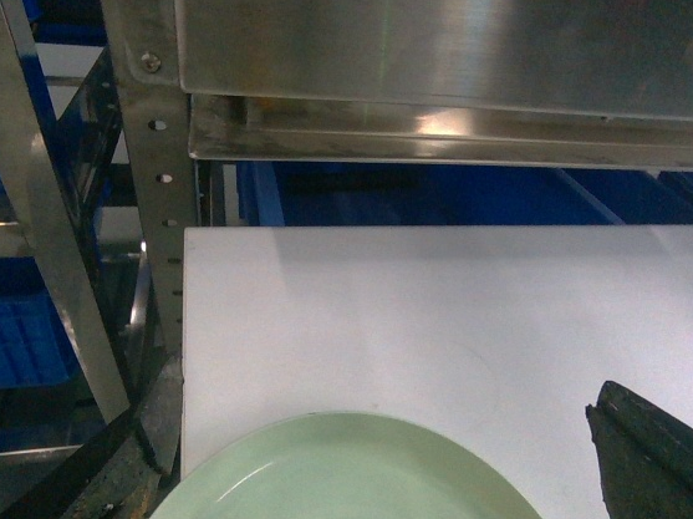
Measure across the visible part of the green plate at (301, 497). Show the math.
Physical size ~ 14.9 cm
Edge pixels: (167, 497), (523, 497)
Size in pixels = 523 - 167 = 356 px
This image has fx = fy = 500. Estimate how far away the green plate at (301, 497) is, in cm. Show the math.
Distance = focal length * physical size / size in pixels = 500 * 14.9 / 356 = 20.9 cm
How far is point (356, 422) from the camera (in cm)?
23.0
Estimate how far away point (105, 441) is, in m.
0.079
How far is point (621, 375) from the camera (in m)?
0.301
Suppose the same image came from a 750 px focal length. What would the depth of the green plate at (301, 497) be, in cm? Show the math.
Distance = focal length * physical size / size in pixels = 750 * 14.9 / 356 = 31.4 cm
